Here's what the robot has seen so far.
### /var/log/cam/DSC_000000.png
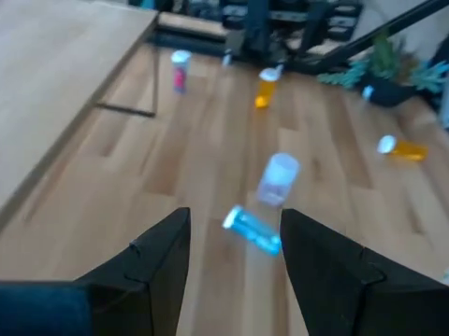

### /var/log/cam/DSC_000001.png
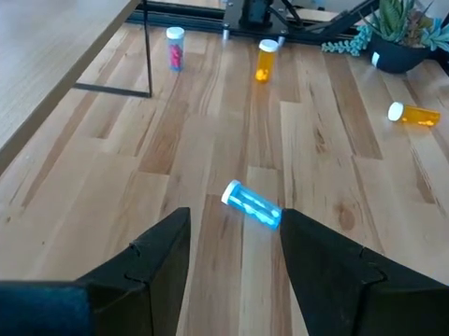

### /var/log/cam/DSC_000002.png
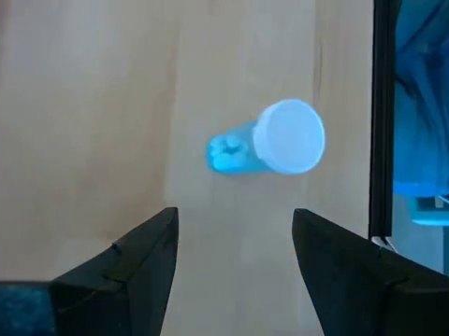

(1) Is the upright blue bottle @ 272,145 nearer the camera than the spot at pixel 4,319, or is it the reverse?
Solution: the spot at pixel 4,319
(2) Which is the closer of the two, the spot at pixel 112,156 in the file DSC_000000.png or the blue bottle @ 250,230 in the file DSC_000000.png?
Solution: the blue bottle @ 250,230 in the file DSC_000000.png
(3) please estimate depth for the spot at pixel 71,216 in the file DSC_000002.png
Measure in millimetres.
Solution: about 134 mm
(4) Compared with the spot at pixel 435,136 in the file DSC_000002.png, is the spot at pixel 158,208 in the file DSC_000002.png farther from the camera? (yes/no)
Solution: no
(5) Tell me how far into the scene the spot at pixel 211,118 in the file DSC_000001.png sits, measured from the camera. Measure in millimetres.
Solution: about 425 mm
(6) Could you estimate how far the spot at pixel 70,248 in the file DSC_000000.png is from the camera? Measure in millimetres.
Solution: about 288 mm
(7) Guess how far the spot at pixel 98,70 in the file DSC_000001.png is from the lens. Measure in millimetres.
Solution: about 479 mm
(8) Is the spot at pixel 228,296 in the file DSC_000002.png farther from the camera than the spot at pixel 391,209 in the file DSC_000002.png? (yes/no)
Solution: no
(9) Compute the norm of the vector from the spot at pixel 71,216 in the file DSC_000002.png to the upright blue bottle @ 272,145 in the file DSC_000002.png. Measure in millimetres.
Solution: about 95 mm
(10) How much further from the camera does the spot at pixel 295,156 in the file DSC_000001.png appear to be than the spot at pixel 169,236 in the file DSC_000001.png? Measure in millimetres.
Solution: about 311 mm
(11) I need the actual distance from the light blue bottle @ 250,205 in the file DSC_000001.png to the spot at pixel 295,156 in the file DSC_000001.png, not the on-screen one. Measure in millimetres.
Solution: about 114 mm
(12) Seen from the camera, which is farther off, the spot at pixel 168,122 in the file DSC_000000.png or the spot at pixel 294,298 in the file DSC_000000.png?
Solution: the spot at pixel 168,122 in the file DSC_000000.png
